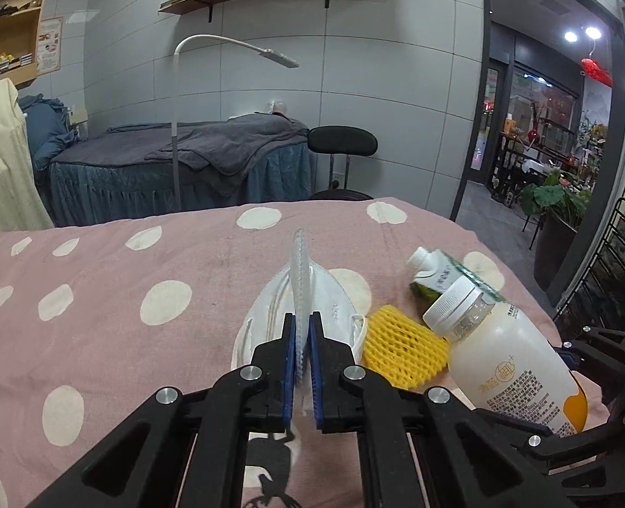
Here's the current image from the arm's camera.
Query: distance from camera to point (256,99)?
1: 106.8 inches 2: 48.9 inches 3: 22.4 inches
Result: 2
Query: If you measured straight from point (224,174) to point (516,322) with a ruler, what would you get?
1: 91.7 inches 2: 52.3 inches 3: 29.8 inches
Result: 3
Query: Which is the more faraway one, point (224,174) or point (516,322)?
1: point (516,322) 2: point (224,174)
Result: 2
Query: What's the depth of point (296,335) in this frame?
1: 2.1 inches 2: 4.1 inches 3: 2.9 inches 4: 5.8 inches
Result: 2
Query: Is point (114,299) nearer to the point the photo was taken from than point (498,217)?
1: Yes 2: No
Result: 1
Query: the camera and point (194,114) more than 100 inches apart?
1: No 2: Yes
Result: 1
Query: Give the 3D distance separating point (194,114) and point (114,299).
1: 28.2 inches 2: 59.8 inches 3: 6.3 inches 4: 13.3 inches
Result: 2
